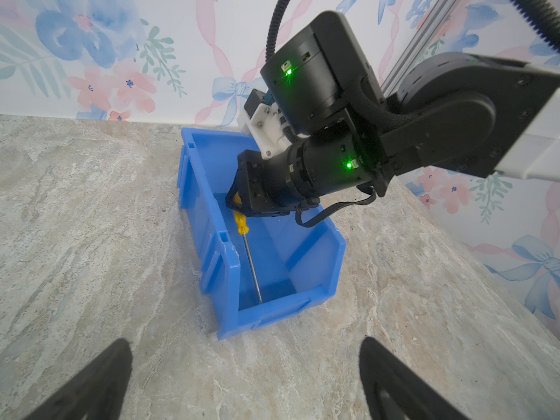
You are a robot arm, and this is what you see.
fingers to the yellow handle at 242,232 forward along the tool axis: 0.23 meters
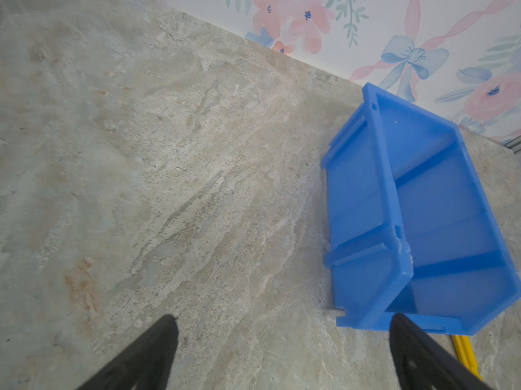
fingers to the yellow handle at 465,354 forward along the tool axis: 0.11 meters
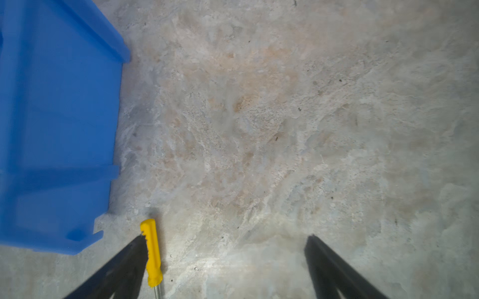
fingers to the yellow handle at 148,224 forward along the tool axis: 0.07 meters
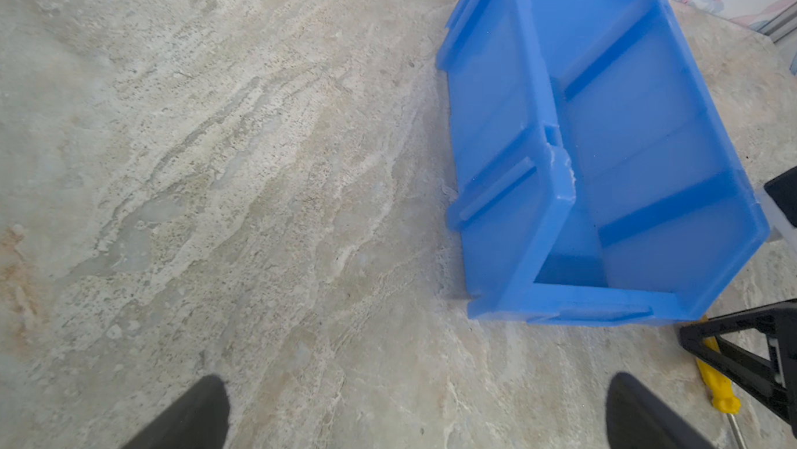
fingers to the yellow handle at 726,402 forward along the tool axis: 0.13 meters
